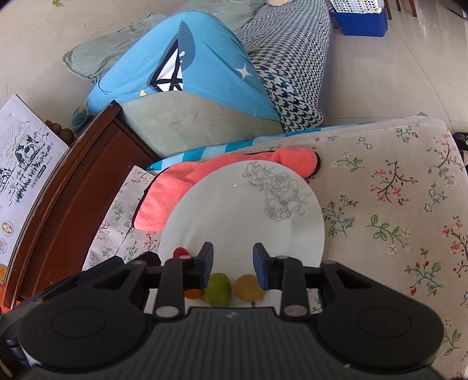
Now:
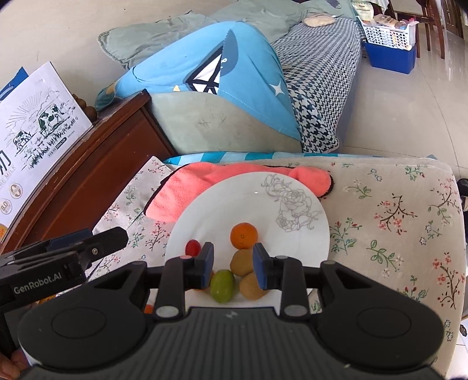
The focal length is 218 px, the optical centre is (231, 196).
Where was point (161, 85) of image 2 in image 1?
[128, 92]
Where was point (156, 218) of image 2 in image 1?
[144, 229]
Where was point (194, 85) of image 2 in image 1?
[159, 85]
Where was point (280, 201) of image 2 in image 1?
[265, 189]
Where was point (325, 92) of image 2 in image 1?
[300, 67]
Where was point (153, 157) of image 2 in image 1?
[134, 167]
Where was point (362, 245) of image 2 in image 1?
[362, 223]
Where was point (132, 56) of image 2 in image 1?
[99, 70]
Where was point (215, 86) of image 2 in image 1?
[178, 82]
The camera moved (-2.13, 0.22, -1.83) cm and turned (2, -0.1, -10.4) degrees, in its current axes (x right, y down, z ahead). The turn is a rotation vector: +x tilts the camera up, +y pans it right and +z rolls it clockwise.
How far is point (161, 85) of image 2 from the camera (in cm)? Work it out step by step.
Same point in image 1: (128, 92)
Lens distortion: too large to triangulate
Depth ≈ 37.0 cm
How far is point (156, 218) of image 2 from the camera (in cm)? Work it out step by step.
Same point in image 1: (144, 229)
Lens distortion: too large to triangulate
Depth ≈ 34.1 cm
